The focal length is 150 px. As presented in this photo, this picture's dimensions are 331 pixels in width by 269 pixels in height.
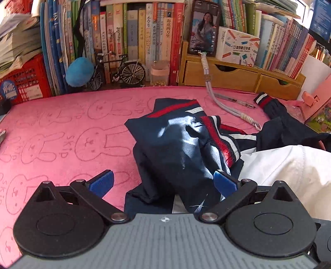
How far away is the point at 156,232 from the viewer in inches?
2.01

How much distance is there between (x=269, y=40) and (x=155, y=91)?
15.29 inches

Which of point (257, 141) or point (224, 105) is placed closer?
point (257, 141)

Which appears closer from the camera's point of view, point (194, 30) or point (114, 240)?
point (114, 240)

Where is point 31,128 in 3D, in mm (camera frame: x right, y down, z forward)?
(-303, -12, 255)

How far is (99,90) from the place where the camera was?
37.3 cm

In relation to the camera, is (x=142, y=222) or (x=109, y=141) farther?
(x=109, y=141)

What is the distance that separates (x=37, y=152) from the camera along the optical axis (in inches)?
8.49

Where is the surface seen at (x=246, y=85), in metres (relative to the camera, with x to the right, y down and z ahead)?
(0.245, -0.149, 0.409)

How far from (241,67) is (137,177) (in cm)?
39.1

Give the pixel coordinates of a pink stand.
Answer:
(316,97)

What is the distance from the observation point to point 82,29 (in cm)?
27.0

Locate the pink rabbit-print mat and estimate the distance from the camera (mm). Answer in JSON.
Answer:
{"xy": [61, 132], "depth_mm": 258}

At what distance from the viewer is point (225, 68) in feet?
1.234

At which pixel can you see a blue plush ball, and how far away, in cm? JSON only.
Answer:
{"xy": [79, 72], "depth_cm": 30.1}

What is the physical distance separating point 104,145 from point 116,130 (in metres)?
0.040

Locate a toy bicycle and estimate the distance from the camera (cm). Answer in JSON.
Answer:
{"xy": [122, 71], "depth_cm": 36.9}

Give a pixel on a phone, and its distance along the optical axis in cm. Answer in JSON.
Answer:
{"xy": [205, 26], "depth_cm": 32.7}

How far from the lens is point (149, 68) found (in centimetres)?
38.9

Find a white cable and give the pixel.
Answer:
(219, 104)

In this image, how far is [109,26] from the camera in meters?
0.298

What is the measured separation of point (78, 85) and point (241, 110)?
0.414 meters

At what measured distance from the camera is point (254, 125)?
31.5 cm
